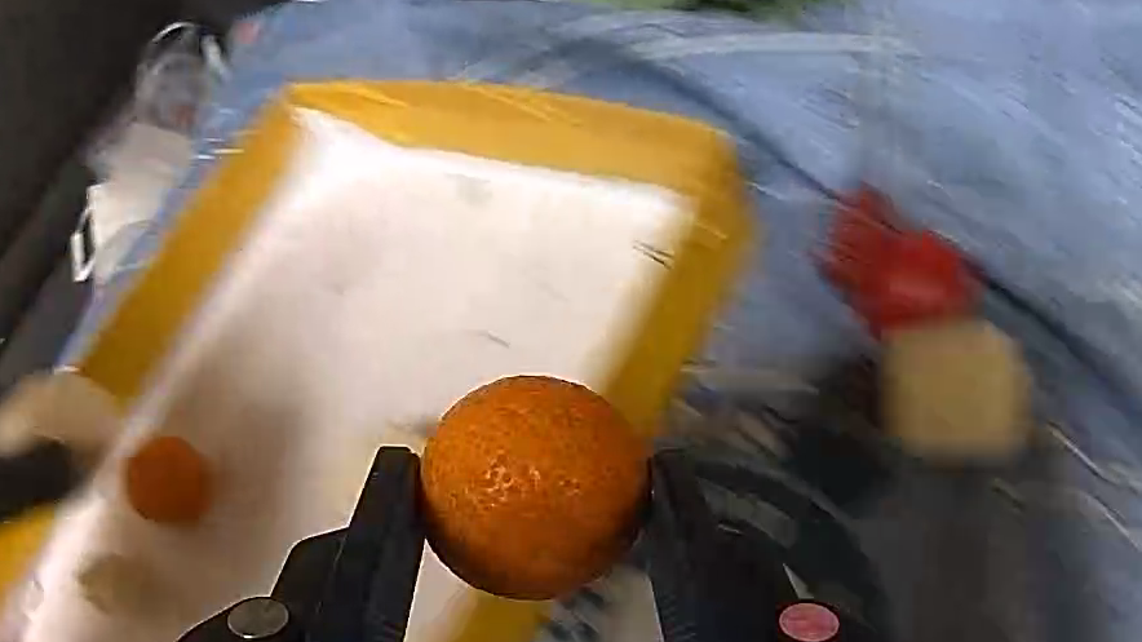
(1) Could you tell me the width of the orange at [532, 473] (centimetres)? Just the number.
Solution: 3.2
